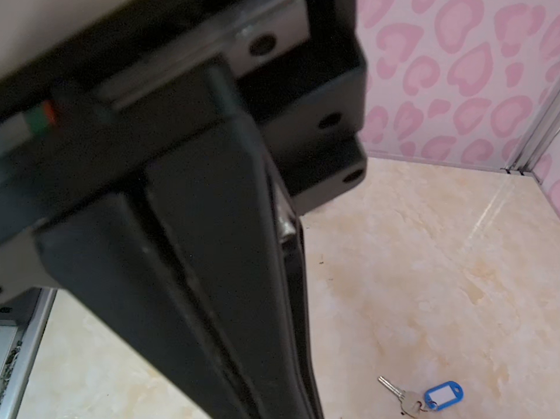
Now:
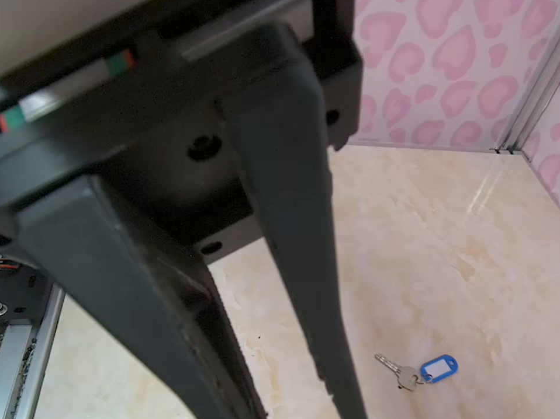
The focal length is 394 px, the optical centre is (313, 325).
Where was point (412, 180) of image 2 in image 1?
[422, 195]
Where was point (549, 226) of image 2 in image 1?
[559, 251]
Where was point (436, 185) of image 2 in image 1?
[446, 203]
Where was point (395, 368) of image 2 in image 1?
[398, 393]
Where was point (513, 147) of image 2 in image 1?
[524, 168]
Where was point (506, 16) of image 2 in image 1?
[525, 36]
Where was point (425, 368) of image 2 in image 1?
[430, 394]
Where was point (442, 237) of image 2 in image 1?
[451, 256]
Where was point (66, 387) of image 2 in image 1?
[50, 396]
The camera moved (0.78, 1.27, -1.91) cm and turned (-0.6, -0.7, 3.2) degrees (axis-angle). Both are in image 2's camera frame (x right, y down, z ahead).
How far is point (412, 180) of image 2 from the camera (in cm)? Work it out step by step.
Same point in image 1: (422, 195)
Lens distortion: small, but non-square pixels can throw off triangulation
Depth by eye ≈ 62.7 cm
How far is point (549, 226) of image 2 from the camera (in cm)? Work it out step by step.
Same point in image 1: (559, 251)
Lens distortion: small
Without the rotation = (559, 251) rotated by (0.6, 0.7, -3.2) degrees = (562, 232)
Disparity in x = 562 - 549 = 13 px
Pixels from centre = 562 - 313 = 249 px
Depth = (focal length · move right - pixels from centre · move ahead) / disparity = (394 · 0.78 - 249 · (-1.91)) / 13 = (307.32 - (-475.59)) / 13 = 782.91 / 13 = 60.2 cm
